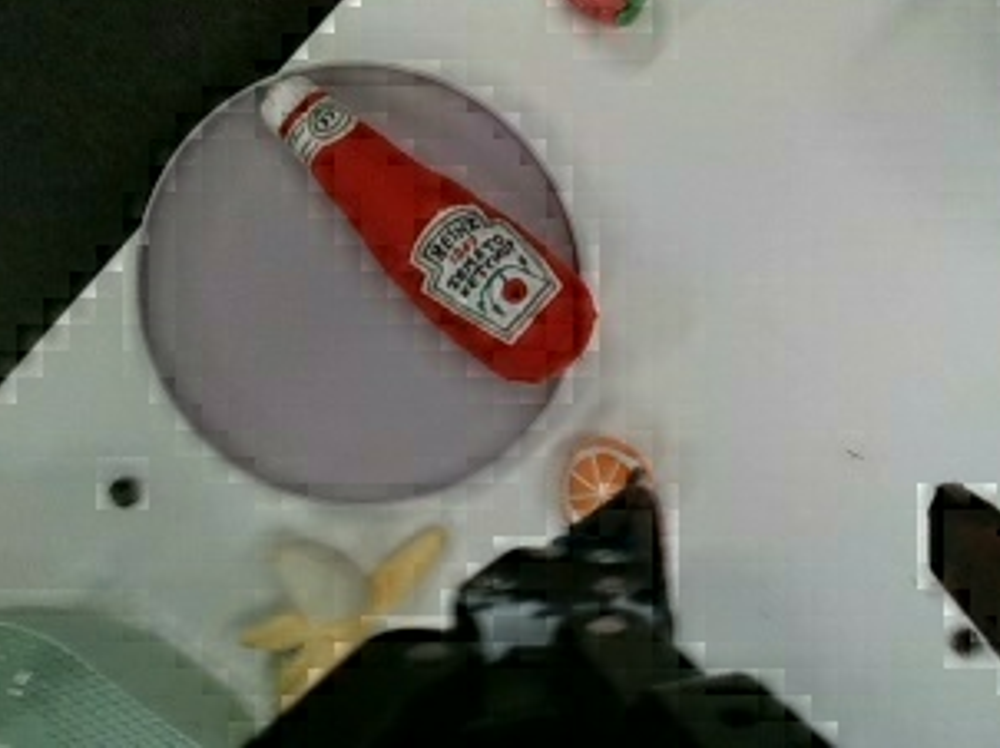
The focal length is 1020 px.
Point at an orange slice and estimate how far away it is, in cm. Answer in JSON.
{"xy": [600, 471], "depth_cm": 59.2}
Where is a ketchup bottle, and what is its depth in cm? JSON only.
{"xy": [438, 253], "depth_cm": 53.9}
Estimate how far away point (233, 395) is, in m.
0.576
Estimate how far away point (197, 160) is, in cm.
57.3
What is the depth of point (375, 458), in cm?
58.1
